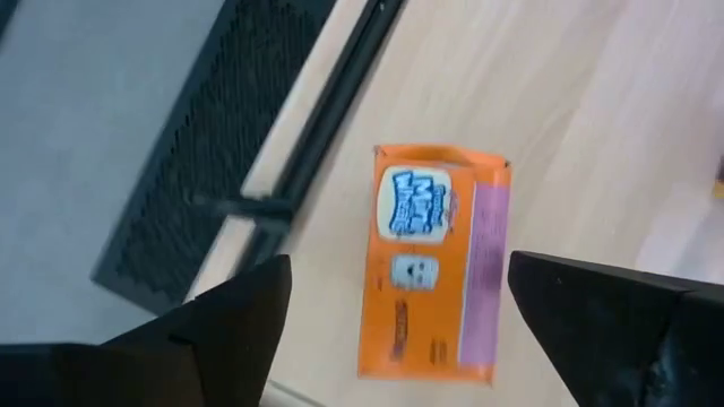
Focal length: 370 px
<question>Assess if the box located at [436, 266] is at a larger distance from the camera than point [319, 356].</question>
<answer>nope</answer>
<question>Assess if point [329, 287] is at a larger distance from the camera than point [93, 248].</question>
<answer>nope</answer>
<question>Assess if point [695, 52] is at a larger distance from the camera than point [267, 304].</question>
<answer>yep</answer>
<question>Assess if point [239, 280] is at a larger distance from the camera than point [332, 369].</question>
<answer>nope</answer>
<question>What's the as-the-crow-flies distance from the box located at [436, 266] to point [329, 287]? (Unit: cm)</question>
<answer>12.7 centimeters</answer>
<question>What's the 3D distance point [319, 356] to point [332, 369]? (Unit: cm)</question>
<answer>1.1 centimeters</answer>
